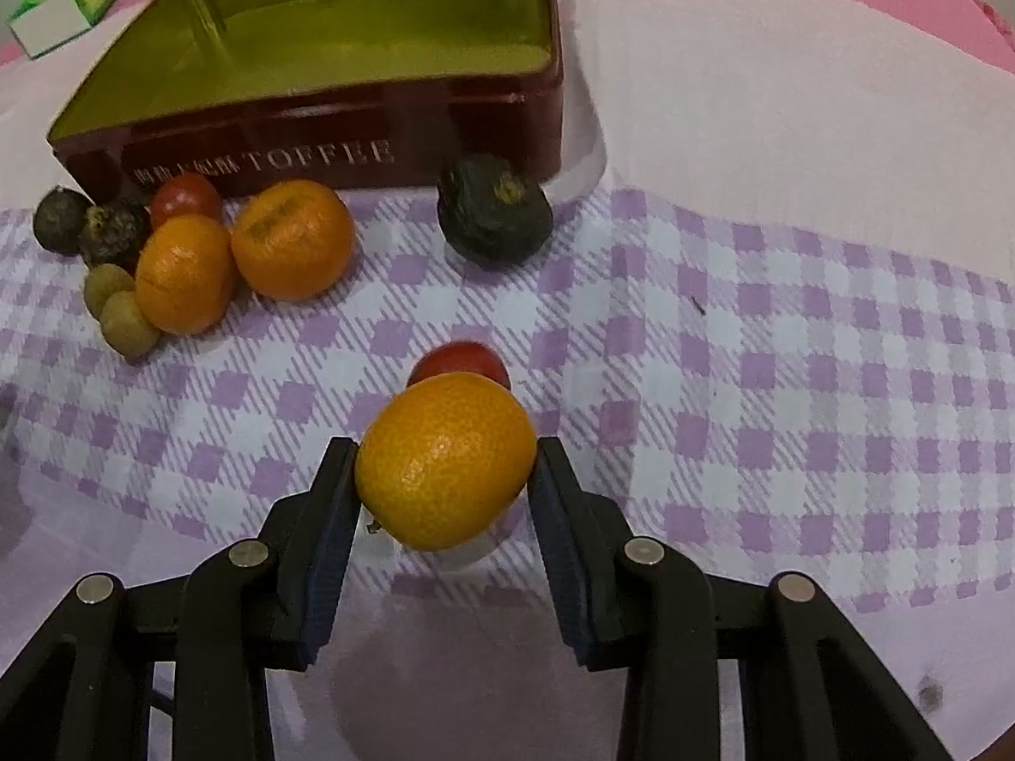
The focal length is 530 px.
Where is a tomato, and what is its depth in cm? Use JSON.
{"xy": [457, 355], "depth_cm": 14.4}
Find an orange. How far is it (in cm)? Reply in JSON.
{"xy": [448, 452], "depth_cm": 9.9}
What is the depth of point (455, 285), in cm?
17.9
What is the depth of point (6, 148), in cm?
29.9
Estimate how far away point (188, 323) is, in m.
0.167
